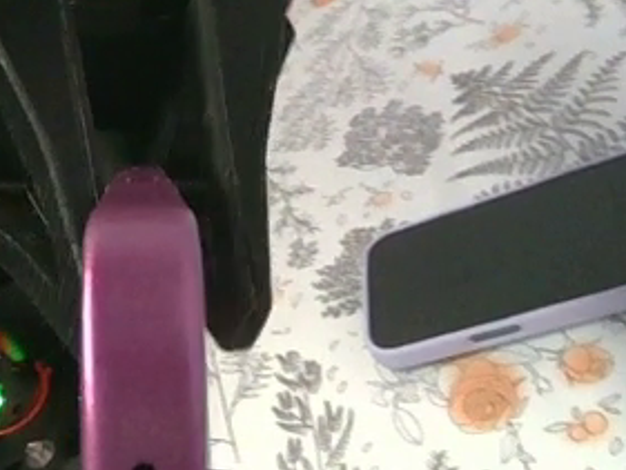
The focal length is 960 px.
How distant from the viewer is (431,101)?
52.9cm

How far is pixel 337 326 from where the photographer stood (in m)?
0.45

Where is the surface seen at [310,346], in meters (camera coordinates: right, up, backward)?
(-0.003, -0.051, -0.448)

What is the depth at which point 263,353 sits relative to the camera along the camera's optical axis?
458 millimetres

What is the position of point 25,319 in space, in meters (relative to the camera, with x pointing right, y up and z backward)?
(-0.150, -0.045, -0.486)

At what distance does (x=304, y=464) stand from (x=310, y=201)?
162 mm

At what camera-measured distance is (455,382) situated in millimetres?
398

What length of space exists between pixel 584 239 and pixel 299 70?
26.9 centimetres

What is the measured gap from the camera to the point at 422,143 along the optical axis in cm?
50.9

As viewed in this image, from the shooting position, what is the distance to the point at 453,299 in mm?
409

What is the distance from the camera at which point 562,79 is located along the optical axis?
0.49 meters

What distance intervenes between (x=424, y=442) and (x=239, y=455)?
0.08 metres

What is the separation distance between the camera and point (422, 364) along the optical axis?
412 mm

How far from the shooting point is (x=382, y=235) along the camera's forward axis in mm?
476

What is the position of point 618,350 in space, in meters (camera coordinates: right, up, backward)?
(0.109, -0.042, -0.376)

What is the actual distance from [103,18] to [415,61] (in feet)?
1.23
